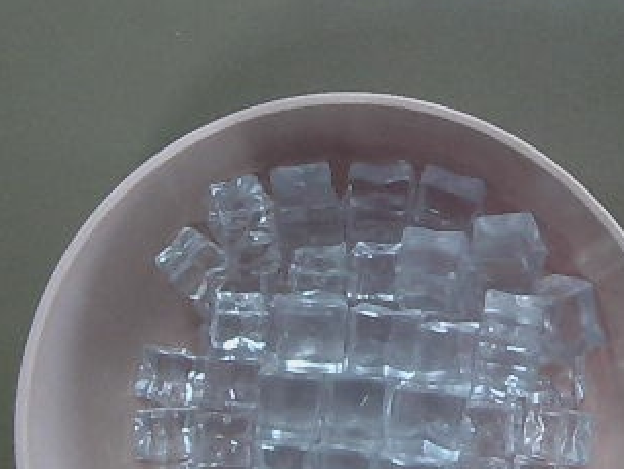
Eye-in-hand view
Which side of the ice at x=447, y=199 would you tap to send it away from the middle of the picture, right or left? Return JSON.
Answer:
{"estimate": "left"}
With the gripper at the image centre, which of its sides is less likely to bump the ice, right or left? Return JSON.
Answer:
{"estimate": "left"}
